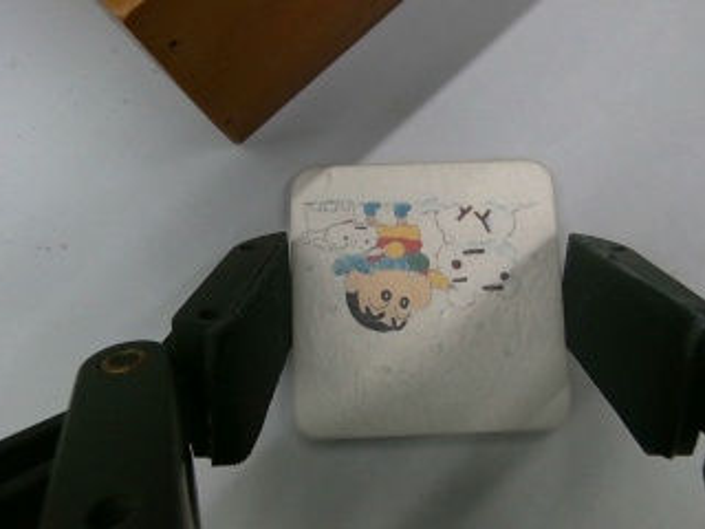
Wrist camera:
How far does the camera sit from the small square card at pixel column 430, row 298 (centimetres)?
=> 9.2 centimetres.
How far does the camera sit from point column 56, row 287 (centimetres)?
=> 11.3 centimetres.
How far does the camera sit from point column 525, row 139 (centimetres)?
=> 10.8 centimetres.
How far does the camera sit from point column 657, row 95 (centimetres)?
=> 10.7 centimetres.
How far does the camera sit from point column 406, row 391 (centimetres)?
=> 9.1 centimetres.
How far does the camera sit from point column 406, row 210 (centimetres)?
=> 9.5 centimetres.
